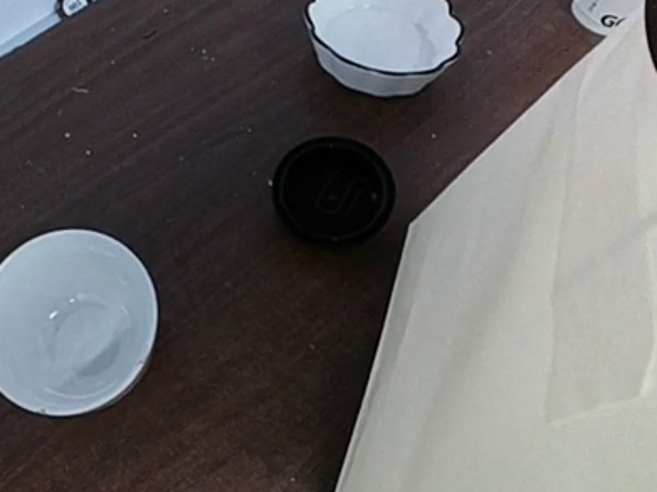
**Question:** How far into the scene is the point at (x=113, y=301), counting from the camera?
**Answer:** Around 35.1 cm

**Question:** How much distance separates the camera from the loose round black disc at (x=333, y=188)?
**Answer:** Around 42.4 cm

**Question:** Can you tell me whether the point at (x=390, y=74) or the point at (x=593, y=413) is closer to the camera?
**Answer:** The point at (x=593, y=413)

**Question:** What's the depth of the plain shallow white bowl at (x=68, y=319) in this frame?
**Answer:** Around 34.7 cm

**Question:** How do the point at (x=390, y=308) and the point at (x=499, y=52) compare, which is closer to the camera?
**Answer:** The point at (x=390, y=308)

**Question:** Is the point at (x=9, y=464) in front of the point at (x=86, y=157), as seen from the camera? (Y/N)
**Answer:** Y

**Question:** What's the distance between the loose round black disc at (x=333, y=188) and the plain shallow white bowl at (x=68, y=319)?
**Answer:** Around 21.4 cm

